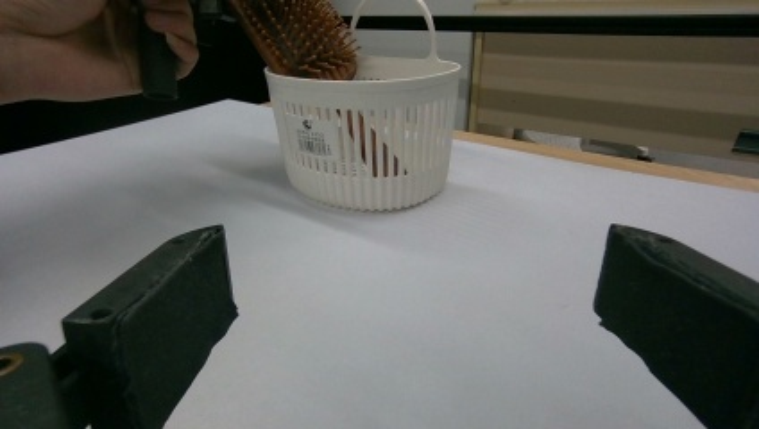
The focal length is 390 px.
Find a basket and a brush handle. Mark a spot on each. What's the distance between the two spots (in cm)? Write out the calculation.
Basket: at (364, 127), depth ≈ 26.8 cm
Brush handle: at (156, 56), depth ≈ 28.2 cm
Offset in the image plane ≈ 16.2 cm
Depth offset = 28.2 - 26.8 = 1.4 cm
Straight-line distance = √(offset in the image plane² + depth offset²) = √(16.2² + 1.4²) = 16.3 cm
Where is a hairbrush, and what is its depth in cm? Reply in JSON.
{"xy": [299, 33], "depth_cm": 32.0}
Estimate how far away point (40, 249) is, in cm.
27.3
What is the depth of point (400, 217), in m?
0.301
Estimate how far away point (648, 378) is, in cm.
16.9
